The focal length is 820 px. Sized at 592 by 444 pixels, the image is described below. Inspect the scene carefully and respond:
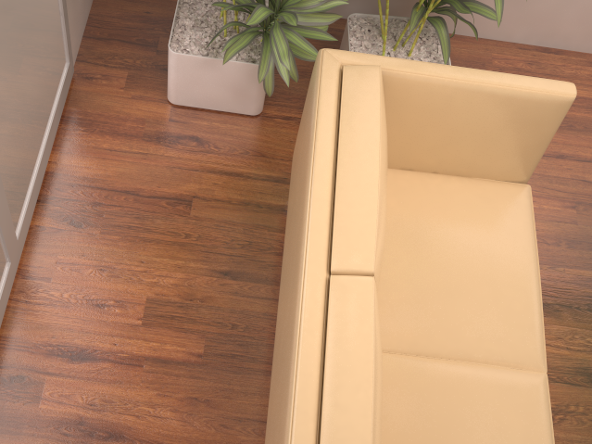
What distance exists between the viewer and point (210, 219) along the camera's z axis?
330 cm

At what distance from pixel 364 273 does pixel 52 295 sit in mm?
1323

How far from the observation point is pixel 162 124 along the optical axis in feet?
11.6

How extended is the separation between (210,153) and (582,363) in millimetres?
1695

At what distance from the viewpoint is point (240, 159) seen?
11.5ft

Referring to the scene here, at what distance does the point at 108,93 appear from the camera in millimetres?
3602

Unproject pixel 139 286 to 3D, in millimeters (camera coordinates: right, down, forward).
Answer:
(-597, 246, 3076)

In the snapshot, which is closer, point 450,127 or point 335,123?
point 335,123

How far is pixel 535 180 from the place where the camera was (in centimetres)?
367

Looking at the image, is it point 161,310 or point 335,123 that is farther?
point 161,310

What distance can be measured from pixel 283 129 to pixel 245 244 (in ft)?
2.07

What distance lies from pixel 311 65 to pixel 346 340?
79.3 inches

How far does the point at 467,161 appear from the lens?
304 centimetres

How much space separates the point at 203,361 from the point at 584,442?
4.60 ft

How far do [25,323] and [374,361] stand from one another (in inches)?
56.8

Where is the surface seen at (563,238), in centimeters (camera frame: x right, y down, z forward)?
(110, 7, 351)

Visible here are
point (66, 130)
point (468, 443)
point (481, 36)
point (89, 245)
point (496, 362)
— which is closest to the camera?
point (468, 443)

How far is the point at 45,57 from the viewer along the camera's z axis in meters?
3.11

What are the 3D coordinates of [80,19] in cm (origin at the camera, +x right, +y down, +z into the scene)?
(-96, -91, 368)

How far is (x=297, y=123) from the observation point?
3.66 meters

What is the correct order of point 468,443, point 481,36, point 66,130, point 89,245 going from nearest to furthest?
point 468,443 < point 89,245 < point 66,130 < point 481,36

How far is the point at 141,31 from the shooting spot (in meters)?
3.85

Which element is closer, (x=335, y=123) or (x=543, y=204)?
(x=335, y=123)
